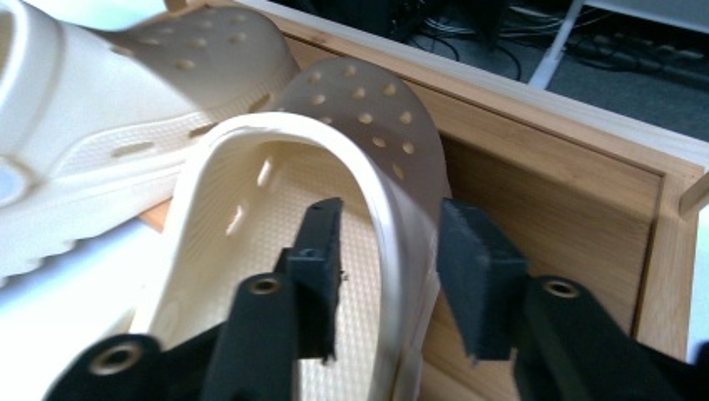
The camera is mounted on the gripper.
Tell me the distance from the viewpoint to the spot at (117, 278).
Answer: about 19.2 cm
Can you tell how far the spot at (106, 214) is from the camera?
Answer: about 19.0 cm
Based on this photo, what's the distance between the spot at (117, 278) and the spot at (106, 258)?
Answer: about 1.7 cm
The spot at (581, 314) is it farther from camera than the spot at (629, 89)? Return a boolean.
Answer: false
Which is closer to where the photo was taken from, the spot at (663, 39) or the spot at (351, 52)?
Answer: the spot at (351, 52)
